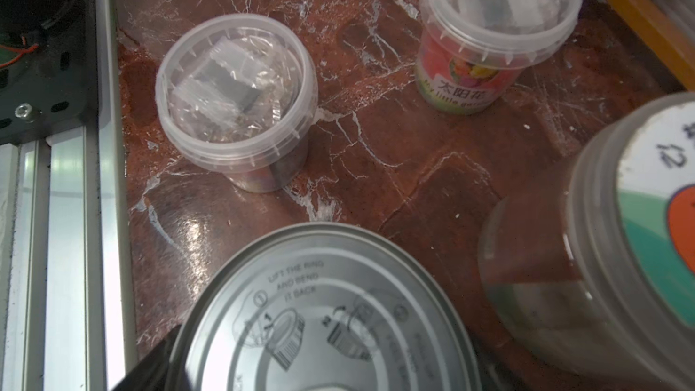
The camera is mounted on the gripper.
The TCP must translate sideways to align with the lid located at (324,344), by 0.1 cm to the right.
